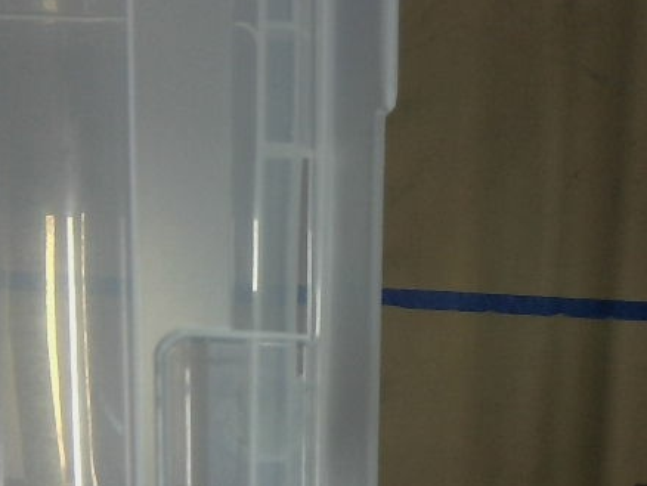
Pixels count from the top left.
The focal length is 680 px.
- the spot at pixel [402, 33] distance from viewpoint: 32.8 centimeters
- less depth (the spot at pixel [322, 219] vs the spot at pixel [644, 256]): the spot at pixel [322, 219]
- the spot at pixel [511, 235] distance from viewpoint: 33.5 centimeters
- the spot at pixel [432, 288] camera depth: 34.2 centimeters
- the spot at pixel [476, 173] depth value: 33.3 centimeters
